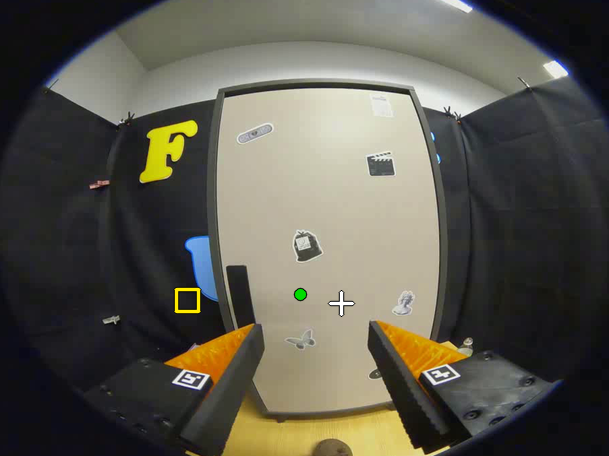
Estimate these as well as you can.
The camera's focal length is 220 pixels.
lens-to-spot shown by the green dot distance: 13 in
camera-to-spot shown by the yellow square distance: 28 in
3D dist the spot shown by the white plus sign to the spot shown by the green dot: 3 in
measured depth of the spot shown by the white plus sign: 13 in
